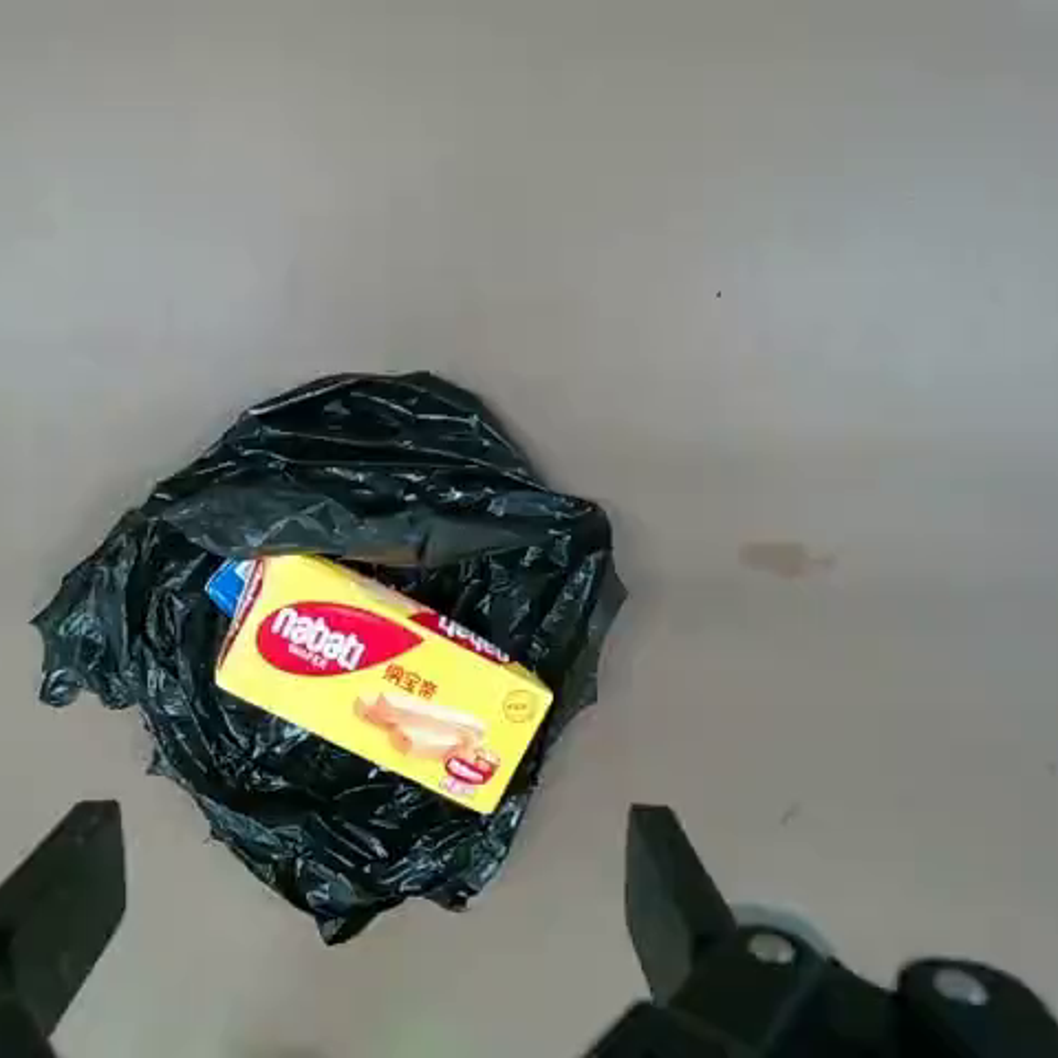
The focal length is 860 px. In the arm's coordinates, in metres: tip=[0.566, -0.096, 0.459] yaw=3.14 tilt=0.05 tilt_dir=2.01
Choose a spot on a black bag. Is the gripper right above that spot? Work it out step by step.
Black bag: pixel (393, 474)
Where the gripper would land: (408, 530)
Offset right in the image ≈ -0.011 m
Offset up in the image ≈ 0.023 m
Image right, in the arm's axes = (cos(yaw), sin(yaw)) = (cos(3.14), sin(3.14)) = (-1.000, 0.002)
Image up, in the arm's axes = (-sin(yaw), cos(yaw)) = (-0.002, -1.000)
Move = offset right × image right + offset up × image up = -0.011 × (-1.000, 0.002) + 0.023 × (-0.002, -1.000) = (0.011, -0.023) m
Goal = tip + move = (0.566, -0.096) + (0.011, -0.023) = (0.577, -0.119) m
Distance to move = √(0.011² + (-0.023)²) = 0.025 m
Lined up (within 0.02 m)? 0.025 ≥ 0.02, so no
